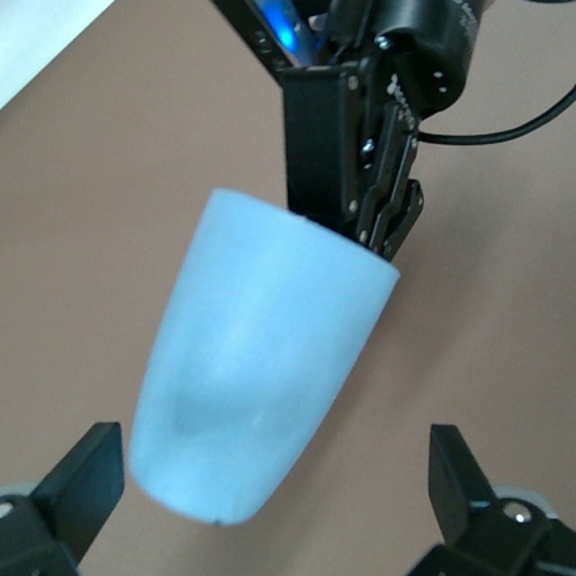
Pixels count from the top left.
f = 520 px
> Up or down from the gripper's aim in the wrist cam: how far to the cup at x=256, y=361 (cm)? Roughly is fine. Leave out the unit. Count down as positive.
-2
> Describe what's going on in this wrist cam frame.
A black robotic gripper reaching in from the top is holding a light blue cup by its rim, with the cup tilted. Two dark gripper fingers show at the bottom left and bottom right corners. The background is a plain brownish surface, with a pale patch in the top left corner and a black cable on the right.
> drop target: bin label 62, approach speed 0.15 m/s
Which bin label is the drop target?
The drop target is bin label 62.
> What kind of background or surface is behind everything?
It's a plain, brownish-tan surface.
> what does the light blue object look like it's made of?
It looks like smooth plastic.
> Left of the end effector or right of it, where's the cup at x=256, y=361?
left
